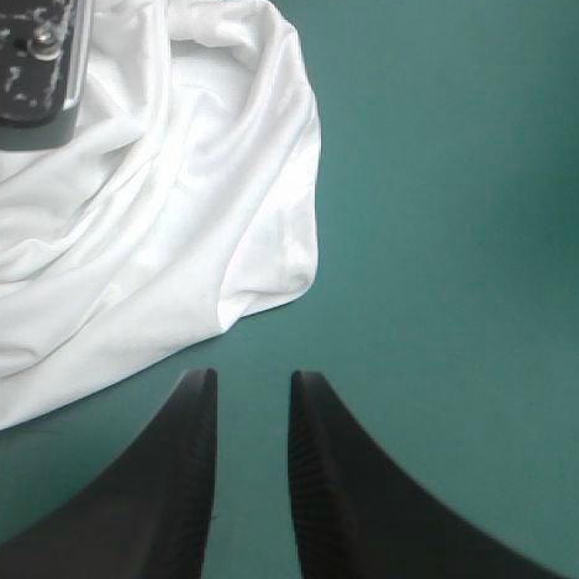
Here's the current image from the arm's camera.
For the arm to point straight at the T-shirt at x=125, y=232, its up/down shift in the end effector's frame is 4 centimeters down.
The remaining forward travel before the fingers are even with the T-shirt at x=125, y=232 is 22 centimeters.
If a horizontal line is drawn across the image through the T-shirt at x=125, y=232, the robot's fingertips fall below it.
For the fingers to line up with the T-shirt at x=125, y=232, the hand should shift 7 centimeters to the left.
